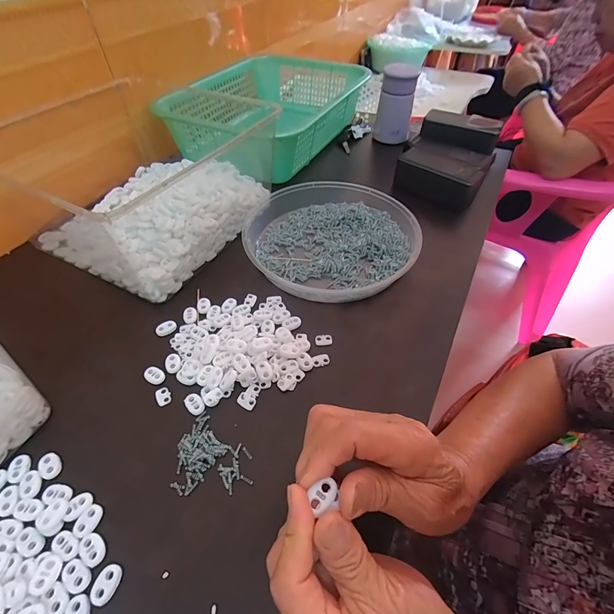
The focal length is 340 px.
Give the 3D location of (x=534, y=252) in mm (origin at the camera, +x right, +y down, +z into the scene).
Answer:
(732, -176, 1089)

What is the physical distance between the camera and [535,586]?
8.96 inches

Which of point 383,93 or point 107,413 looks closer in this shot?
point 107,413

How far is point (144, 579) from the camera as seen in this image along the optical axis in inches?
9.54

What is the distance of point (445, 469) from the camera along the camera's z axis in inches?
7.83

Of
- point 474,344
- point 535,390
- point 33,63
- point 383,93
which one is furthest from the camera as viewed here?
point 474,344

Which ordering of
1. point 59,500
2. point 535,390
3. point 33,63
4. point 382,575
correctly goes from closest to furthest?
point 382,575 < point 59,500 < point 535,390 < point 33,63

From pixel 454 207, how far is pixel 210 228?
390 millimetres

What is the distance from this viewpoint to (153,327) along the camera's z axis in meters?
0.39

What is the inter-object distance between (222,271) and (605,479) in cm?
42.4

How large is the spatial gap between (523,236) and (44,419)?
1.20 m

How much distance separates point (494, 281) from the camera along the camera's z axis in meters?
1.56

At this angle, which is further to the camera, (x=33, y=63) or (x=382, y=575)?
(x=33, y=63)

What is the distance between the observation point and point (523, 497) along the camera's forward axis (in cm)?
29.8

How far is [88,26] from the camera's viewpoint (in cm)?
49.0

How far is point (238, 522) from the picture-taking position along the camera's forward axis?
10.40 inches

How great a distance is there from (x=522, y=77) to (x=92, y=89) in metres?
1.00

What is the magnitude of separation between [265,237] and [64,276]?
27.4cm

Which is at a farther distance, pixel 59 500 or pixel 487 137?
pixel 487 137

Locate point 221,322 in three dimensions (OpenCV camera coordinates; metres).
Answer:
(-0.098, 0.018, 0.388)

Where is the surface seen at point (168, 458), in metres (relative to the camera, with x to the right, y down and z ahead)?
(-0.121, 0.133, 0.296)

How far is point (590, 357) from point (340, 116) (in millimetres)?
625

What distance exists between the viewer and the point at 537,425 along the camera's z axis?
0.947ft
